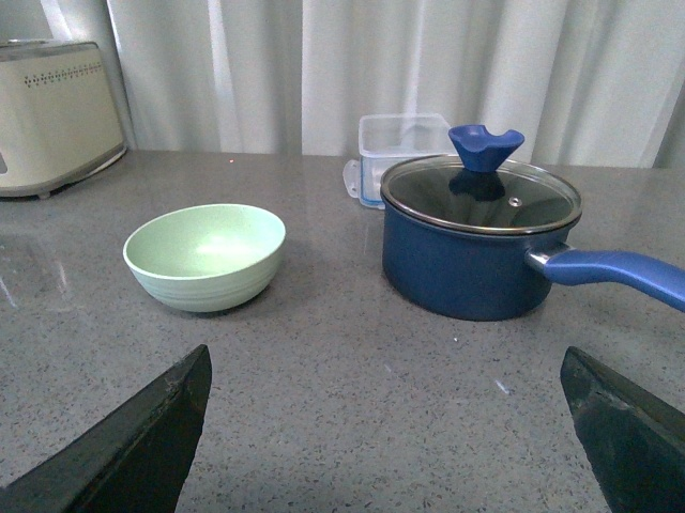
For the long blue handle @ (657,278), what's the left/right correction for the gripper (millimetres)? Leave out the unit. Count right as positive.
172
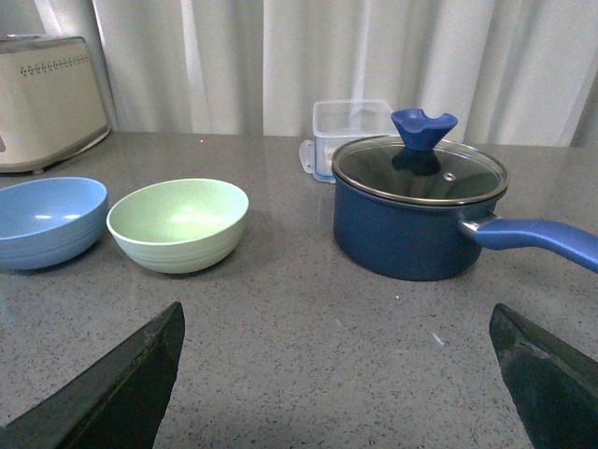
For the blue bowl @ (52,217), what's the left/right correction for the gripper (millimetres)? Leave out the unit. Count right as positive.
-288
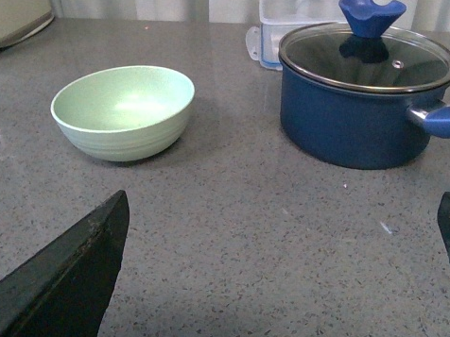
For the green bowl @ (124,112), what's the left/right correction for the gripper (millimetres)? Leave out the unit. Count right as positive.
-143
